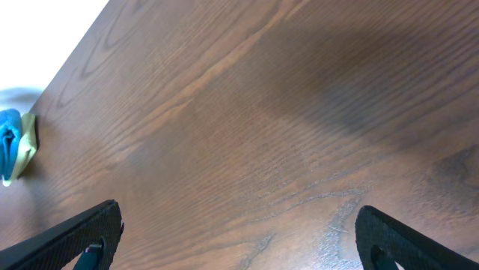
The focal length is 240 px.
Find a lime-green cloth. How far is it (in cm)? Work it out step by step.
Position in the image: (27, 146)
Opposite edges: (15, 179), (34, 115)
Apparent size = √((34 - 15)² + (179 - 115)²) = 67 px
True size ≈ 16.3 cm
Distance = focal length · true size / apparent size = 240 · 16.3 / 67 = 58.4 cm
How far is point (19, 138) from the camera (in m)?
0.559
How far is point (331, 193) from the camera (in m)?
0.198
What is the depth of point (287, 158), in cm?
22.4
